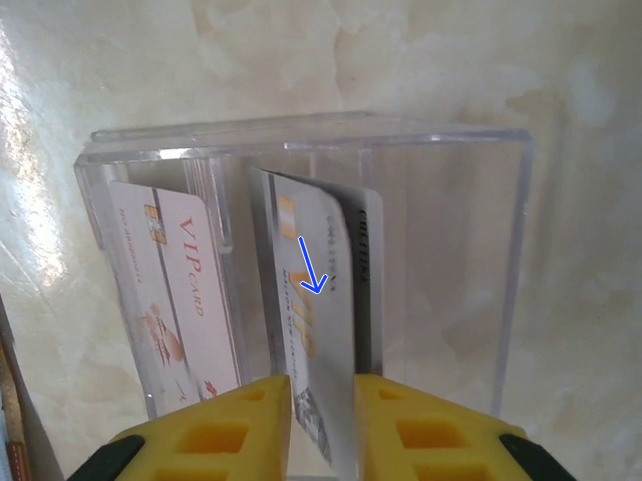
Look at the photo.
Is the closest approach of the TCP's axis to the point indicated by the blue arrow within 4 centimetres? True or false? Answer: true
